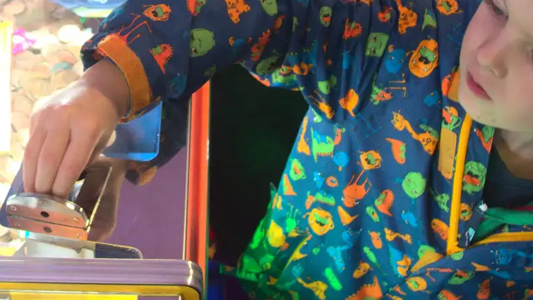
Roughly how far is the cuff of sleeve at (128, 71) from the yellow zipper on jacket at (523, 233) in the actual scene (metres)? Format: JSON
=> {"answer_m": 0.423}
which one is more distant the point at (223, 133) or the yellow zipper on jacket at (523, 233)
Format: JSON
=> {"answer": "point at (223, 133)"}
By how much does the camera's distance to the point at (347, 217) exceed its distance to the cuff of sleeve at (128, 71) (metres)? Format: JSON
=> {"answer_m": 0.202}
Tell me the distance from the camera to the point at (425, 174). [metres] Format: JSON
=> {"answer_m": 1.113}
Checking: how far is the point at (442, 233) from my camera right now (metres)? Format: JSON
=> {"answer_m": 1.133}
